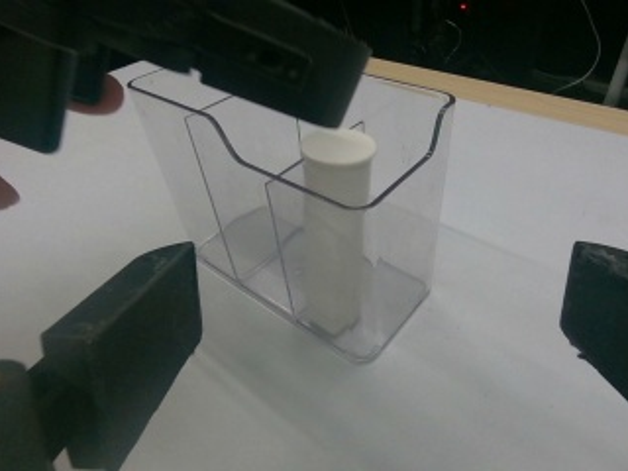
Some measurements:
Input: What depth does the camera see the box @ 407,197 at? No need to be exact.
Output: About 0.14 m.
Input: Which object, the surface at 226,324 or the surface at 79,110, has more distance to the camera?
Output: The surface at 226,324.
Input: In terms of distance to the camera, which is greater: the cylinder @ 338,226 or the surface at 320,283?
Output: The surface at 320,283.
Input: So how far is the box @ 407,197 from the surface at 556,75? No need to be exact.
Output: About 1.70 m.
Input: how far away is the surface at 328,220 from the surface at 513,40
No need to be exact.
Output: About 1.60 m.
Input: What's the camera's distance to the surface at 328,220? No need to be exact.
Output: About 0.14 m.
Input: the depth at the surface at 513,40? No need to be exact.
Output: About 1.42 m.
